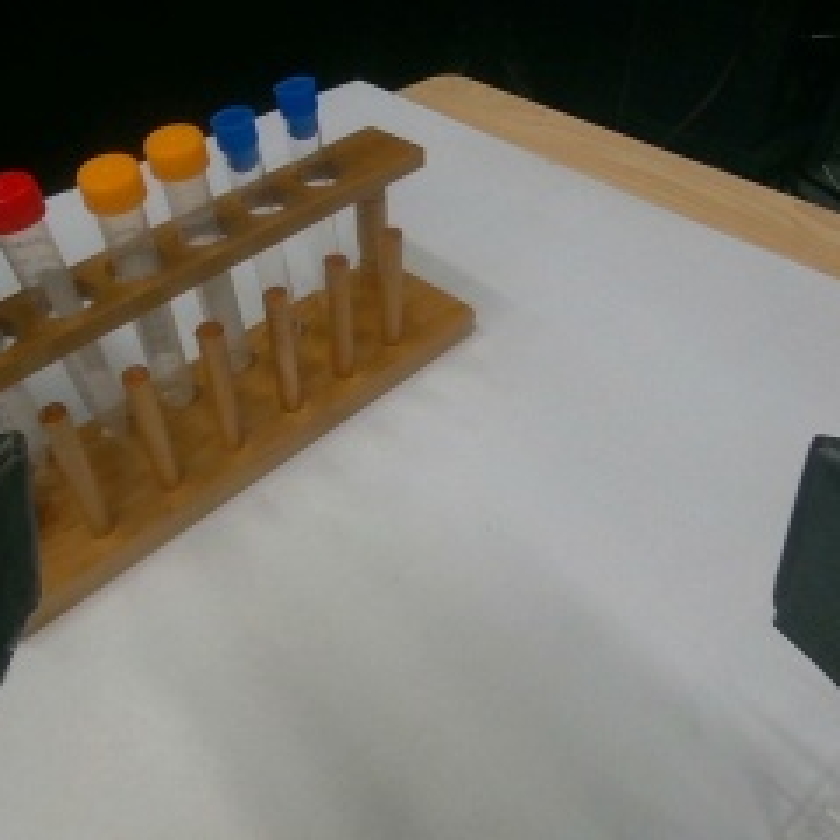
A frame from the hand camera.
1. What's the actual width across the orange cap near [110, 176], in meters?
0.019 meters
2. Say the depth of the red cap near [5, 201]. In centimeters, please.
22.5 centimeters
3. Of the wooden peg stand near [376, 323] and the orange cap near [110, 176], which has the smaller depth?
The orange cap
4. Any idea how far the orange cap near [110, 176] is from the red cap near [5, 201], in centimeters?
3.5 centimeters
